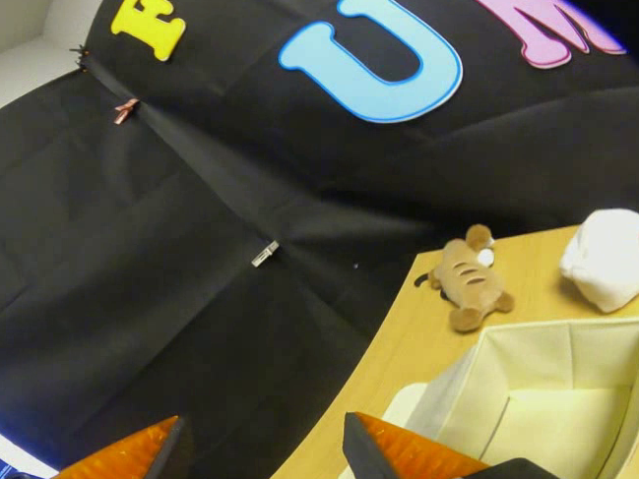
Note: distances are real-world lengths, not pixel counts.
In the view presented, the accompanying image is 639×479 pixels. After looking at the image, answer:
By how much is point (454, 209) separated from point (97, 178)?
39.80 inches

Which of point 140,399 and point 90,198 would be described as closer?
point 140,399

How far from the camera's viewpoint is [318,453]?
45.3 centimetres

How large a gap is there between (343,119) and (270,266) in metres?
0.553

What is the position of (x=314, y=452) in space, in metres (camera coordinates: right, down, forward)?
(0.008, 0.433, 0.460)

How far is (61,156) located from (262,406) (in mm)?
1127

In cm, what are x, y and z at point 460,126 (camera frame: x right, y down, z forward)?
(28.7, -26.8, 57.0)

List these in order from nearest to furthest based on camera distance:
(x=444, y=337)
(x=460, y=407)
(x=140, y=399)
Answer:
(x=460, y=407) < (x=444, y=337) < (x=140, y=399)

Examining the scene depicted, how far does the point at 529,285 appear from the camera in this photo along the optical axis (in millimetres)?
491

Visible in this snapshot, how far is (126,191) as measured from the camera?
0.858m

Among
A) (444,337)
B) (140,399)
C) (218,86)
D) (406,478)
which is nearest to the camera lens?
(406,478)

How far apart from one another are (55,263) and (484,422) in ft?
3.315

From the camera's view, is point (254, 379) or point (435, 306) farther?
point (254, 379)

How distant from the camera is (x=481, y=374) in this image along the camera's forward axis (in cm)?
28.1

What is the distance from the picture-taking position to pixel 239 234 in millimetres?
989

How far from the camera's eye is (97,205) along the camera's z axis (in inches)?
31.33

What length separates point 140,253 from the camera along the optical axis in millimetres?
809

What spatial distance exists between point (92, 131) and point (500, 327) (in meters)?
1.248

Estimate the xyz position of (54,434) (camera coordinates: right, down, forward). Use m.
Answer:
(-0.663, 0.547, 0.459)

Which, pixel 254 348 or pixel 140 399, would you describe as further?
pixel 254 348

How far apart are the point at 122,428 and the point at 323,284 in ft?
2.564

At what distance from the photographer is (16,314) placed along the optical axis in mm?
543

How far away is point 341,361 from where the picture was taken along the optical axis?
993mm
